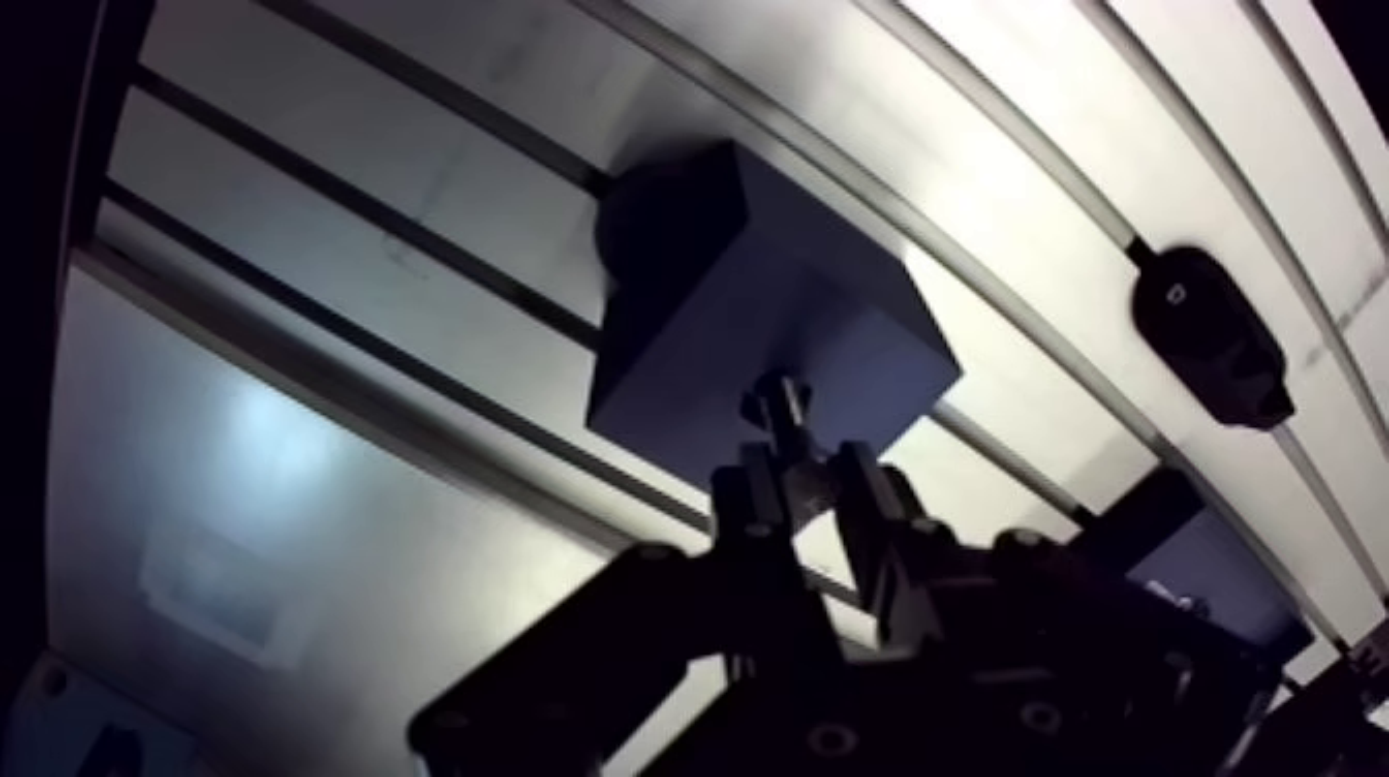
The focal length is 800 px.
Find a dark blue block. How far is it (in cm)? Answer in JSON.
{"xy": [763, 292], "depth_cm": 19.2}
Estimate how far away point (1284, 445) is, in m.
0.31
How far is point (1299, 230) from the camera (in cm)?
24.2
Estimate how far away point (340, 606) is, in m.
0.35
